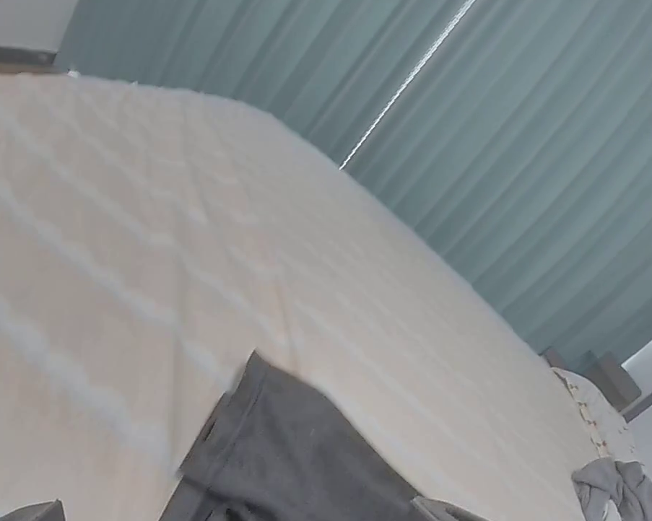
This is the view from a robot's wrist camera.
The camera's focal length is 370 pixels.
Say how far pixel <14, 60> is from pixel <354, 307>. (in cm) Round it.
217
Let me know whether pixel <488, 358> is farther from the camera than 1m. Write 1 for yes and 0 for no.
0
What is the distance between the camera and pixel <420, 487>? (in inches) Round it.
11
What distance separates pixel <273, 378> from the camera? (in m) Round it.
0.23
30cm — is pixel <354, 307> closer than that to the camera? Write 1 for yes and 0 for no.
0
